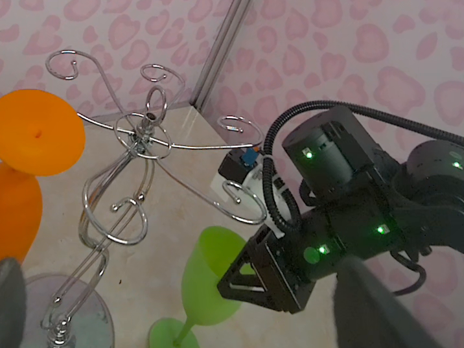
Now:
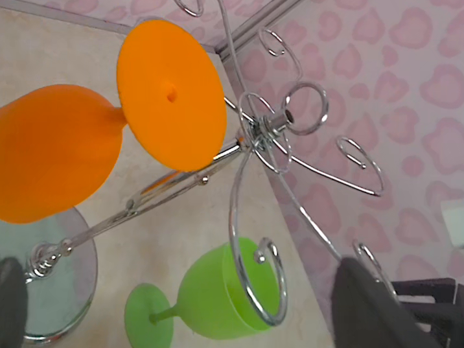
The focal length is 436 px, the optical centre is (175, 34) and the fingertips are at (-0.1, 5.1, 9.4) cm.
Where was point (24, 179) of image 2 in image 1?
out of view
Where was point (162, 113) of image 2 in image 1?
[34, 148]
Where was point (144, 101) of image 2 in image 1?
[16, 145]
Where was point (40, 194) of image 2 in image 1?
out of view
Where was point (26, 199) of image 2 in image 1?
out of view
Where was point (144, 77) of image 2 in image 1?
[12, 130]
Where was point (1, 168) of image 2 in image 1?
out of view
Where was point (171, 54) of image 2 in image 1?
[29, 107]
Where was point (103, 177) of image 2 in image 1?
[36, 219]
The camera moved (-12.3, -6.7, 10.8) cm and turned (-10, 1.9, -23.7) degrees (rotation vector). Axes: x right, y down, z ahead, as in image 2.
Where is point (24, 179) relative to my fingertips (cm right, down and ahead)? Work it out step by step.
Same point in image 1: out of view, so can't triangulate
Depth by eye ~ 26.9 cm
Right of the camera ~ -9.3 cm
Down from the camera ~ 8.3 cm
From the fingertips = (right, down, depth) - fingertips = (-9.3, 8.3, 26.9) - (-0.1, 5.1, 9.4) = (-9.2, 3.2, 17.5) cm
Would closing now pinch that exact spot? no
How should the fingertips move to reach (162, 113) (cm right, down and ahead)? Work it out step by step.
Same point in image 1: (34, 148)
Lens distortion: small
Without the rotation = (34, 148) rotated by (10, -1.9, 23.7) degrees = (2, 4)
Disparity in x = 2 - 162 = -160 px
Pixels from centre = 2 - 175 = -173 px
Depth = (focal length * move right - pixels from centre * move ahead) / disparity = (436 * (-12.3) - (-173) * 10.8) / (-160) = (-5362.8 - (-1868.4)) / (-160) = -3494.4 / (-160) = 21.8 cm
Right of the camera ~ -0.6 cm
Down from the camera ~ 3.7 cm
From the fingertips = (right, down, depth) - fingertips = (-0.6, 3.7, 21.8) - (-0.1, 5.1, 9.4) = (-0.5, -1.4, 12.4) cm
Would closing now pinch that exact spot? no
